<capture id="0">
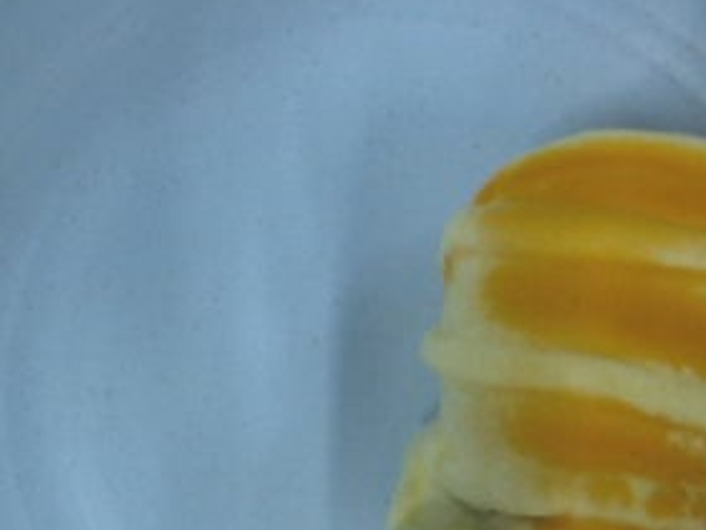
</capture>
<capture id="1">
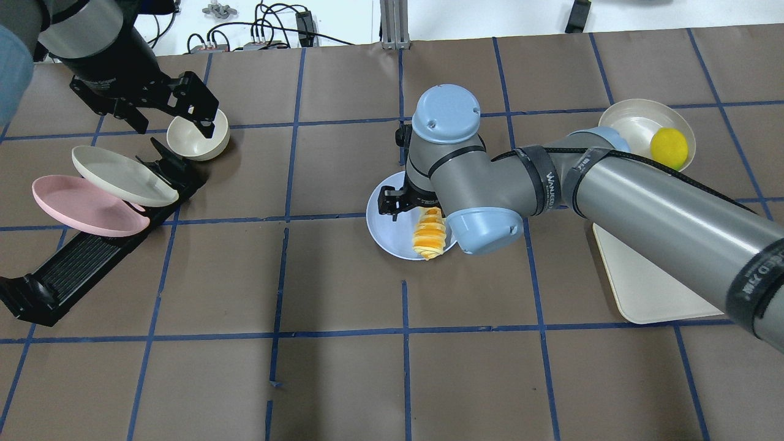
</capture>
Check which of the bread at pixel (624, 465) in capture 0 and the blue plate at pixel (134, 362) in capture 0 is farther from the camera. blue plate
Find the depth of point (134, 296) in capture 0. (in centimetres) 22.1
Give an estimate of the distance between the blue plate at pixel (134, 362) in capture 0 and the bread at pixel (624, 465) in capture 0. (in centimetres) 9.7
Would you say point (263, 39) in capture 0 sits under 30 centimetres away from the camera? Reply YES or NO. YES
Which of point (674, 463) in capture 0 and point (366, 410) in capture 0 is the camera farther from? point (366, 410) in capture 0
